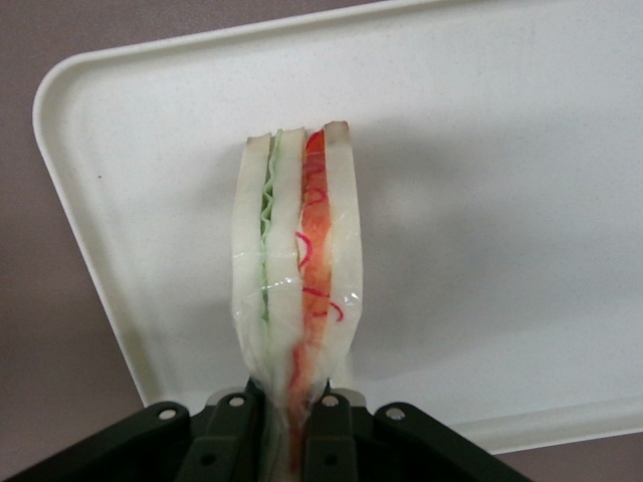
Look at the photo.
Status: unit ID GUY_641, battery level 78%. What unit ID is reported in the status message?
GUY_641

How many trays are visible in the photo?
One tray.

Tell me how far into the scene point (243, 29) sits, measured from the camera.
16.7 cm

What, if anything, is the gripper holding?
The gripper is holding a sandwich in clear plastic wrapping.

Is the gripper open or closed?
The gripper is closed.

